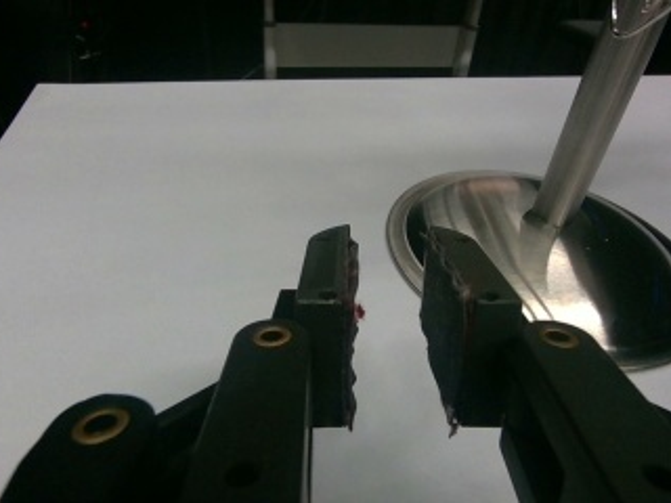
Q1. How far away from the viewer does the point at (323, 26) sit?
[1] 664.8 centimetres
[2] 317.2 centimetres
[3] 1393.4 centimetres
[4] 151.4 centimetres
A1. [4] 151.4 centimetres

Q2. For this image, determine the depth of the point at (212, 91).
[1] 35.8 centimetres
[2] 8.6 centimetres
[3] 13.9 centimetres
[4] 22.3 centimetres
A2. [1] 35.8 centimetres

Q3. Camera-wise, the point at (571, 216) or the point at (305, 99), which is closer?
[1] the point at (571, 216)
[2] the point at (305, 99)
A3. [1] the point at (571, 216)

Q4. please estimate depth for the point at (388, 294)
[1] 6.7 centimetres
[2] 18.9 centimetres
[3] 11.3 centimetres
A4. [2] 18.9 centimetres

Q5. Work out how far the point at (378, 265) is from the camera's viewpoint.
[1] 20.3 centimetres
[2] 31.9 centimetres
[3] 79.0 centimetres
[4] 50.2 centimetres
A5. [1] 20.3 centimetres

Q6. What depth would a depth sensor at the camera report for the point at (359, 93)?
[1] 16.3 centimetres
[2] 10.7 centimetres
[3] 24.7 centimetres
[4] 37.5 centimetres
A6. [4] 37.5 centimetres

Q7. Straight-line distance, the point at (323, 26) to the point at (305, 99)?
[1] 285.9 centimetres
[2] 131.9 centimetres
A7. [2] 131.9 centimetres

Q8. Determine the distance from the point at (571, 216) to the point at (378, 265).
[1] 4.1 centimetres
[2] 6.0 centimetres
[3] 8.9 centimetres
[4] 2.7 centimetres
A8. [3] 8.9 centimetres

